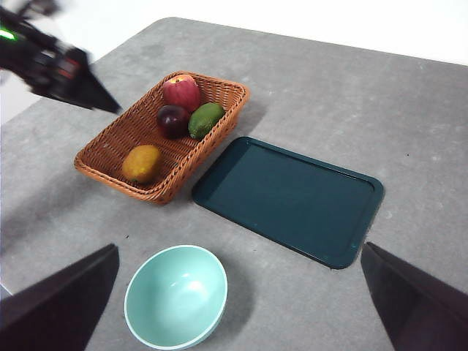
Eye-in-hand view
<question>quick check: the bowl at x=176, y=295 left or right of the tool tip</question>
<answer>left</answer>
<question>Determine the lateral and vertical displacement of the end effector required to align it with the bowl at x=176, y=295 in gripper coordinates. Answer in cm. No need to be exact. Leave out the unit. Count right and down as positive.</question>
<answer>(-8, 23)</answer>
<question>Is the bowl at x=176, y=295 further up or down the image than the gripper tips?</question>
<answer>down</answer>
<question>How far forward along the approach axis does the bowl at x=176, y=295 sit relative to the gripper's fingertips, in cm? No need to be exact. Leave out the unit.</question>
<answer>24</answer>
